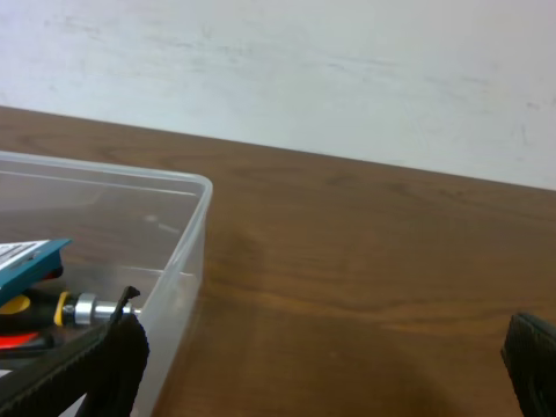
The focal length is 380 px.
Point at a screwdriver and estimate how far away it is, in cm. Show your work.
Location: (38, 311)
Edge pixels: (36, 290), (41, 329)
Span in pixels = sqrt((41 - 36)^2 + (329 - 290)^2) = 39 px
Actual span: about 2.8 cm
Depth = focal length * actual span / span in pixels = 380 * 2.8 / 39 = 27.3 cm
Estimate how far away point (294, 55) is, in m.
0.525
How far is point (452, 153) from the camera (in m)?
0.595
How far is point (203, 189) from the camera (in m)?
0.292
